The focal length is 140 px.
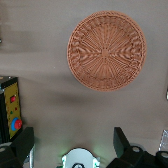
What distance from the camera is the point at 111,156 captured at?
27.70 inches

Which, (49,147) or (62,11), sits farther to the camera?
(49,147)

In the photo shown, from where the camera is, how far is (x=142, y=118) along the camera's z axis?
2.070ft

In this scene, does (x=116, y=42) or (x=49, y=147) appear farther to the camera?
(x=49, y=147)

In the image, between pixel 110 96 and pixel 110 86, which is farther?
pixel 110 96

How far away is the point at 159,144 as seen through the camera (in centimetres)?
66.4

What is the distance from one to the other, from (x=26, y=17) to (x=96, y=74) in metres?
0.362

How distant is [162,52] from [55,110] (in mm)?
528

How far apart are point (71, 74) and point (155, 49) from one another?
0.361 m

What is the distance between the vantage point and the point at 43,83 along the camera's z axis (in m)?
0.614

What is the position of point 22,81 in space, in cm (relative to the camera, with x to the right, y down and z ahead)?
(-28.2, -1.0, 61.9)

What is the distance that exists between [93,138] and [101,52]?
42.7 centimetres

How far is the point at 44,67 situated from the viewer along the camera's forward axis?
0.594m

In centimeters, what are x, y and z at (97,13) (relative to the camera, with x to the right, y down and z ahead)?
(4.5, -24.2, 46.9)

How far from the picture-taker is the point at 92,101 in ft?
2.047

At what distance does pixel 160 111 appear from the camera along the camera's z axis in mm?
616

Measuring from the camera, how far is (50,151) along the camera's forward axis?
0.721 metres
